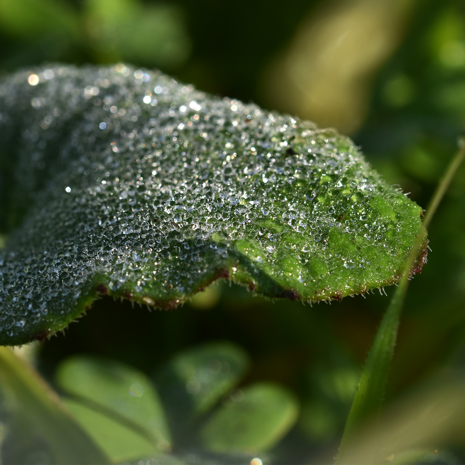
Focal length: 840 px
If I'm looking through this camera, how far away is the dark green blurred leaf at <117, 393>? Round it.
around 8 cm
